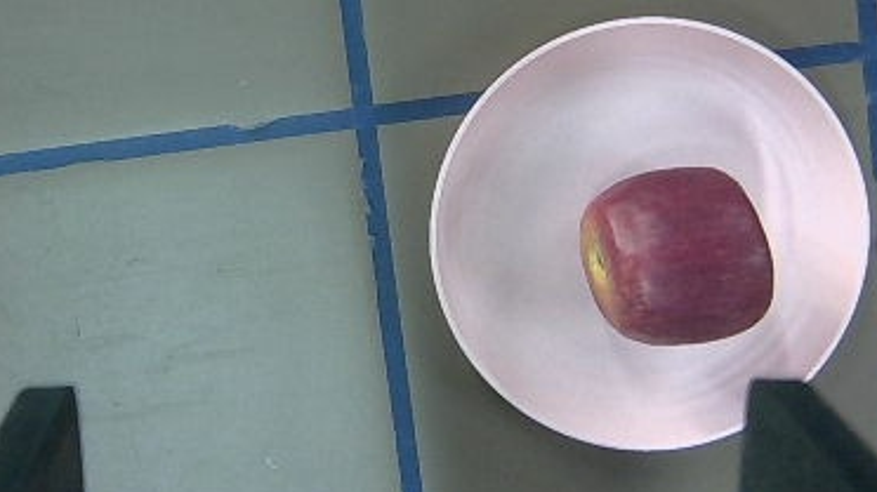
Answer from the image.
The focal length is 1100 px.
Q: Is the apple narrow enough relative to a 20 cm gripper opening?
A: yep
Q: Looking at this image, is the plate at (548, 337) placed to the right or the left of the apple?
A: left
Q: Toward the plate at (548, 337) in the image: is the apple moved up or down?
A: down
